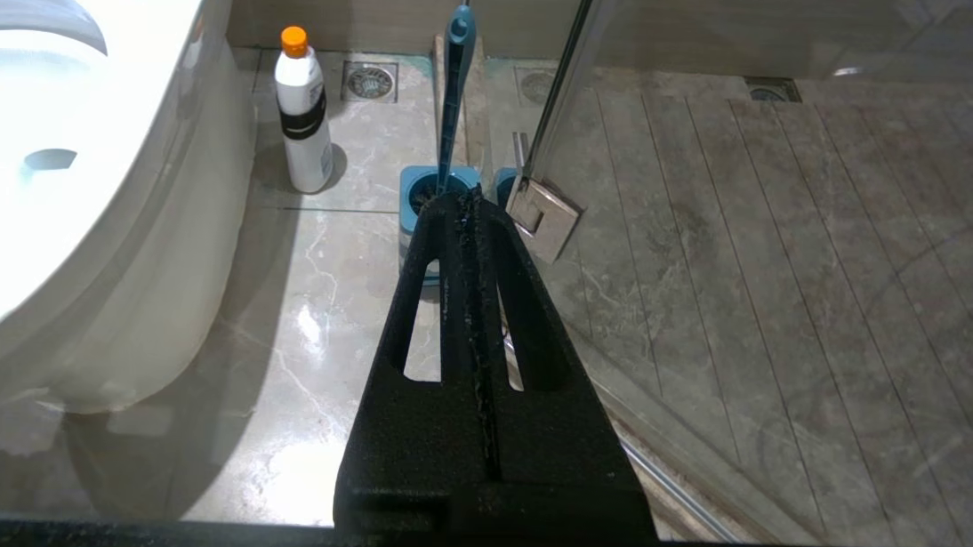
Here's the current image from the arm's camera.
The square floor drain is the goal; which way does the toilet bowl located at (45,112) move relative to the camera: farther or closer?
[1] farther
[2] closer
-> [1]
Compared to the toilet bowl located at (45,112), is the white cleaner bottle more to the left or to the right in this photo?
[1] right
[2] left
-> [1]
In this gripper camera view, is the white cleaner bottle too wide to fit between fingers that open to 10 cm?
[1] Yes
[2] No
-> [2]
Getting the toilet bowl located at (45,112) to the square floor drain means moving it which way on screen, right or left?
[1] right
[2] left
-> [1]
